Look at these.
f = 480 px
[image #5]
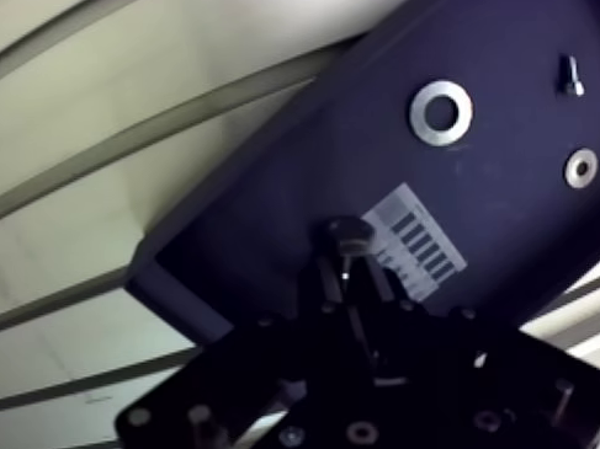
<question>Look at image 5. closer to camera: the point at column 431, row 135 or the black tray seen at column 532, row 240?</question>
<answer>The point at column 431, row 135.</answer>
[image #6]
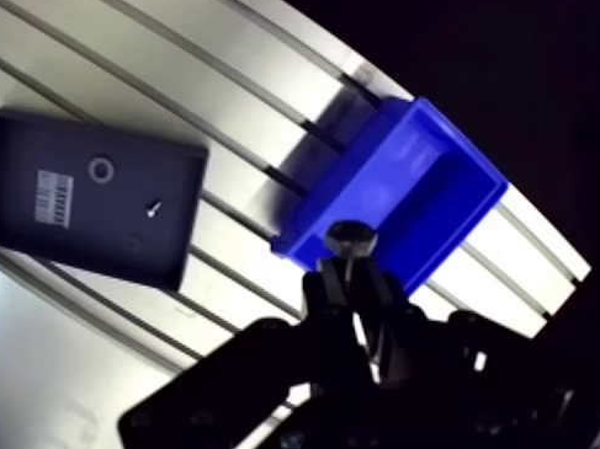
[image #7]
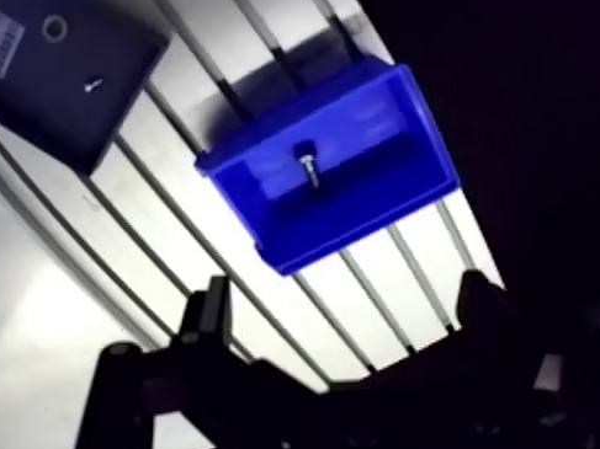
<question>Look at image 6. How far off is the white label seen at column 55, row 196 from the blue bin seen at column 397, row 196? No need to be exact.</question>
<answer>0.31 m.</answer>
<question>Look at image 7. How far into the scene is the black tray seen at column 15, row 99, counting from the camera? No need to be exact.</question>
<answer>0.34 m.</answer>
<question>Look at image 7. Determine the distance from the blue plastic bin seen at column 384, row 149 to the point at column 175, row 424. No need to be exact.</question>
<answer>0.40 m.</answer>
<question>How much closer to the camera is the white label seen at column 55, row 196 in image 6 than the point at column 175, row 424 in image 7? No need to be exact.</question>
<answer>0.14 m.</answer>
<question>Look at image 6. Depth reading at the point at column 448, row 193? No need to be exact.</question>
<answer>0.39 m.</answer>
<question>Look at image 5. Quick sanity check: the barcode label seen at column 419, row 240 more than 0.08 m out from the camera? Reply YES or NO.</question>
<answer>YES.</answer>
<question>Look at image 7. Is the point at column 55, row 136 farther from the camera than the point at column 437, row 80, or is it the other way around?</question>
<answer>The point at column 437, row 80.</answer>
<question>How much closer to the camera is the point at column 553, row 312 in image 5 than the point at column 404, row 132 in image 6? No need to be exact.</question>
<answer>0.17 m.</answer>
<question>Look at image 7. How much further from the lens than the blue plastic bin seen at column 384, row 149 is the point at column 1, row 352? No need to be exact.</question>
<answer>0.08 m.</answer>
